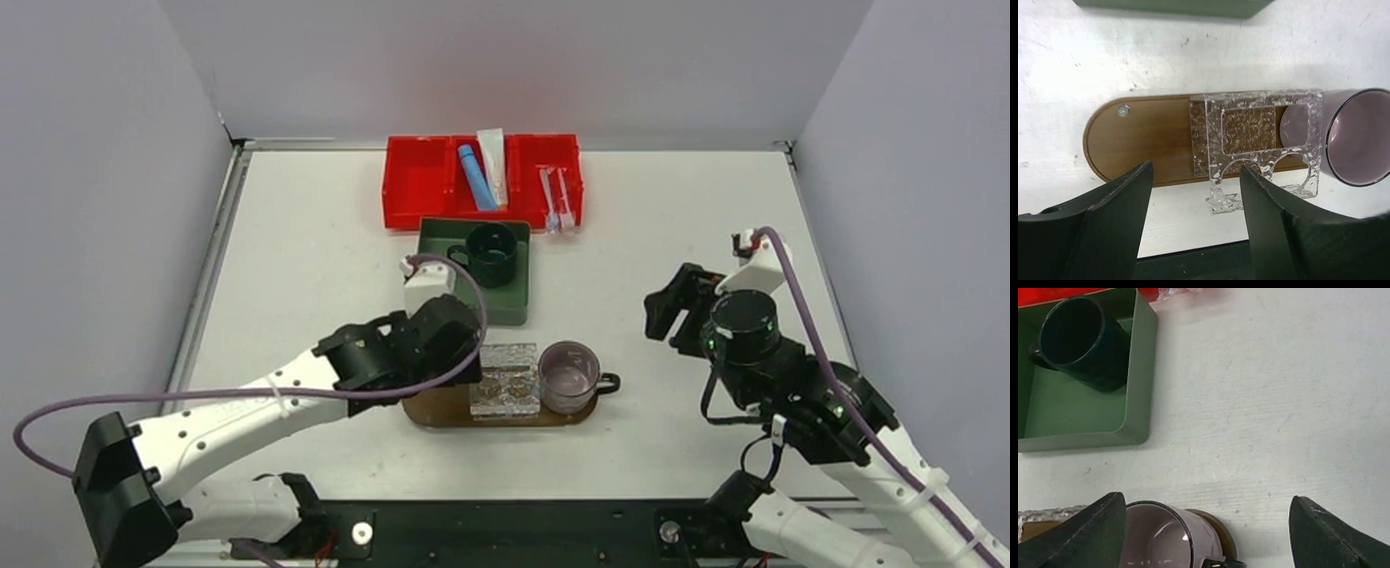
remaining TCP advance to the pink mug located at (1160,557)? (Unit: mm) 101 mm.
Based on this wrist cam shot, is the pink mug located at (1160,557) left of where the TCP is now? Yes.
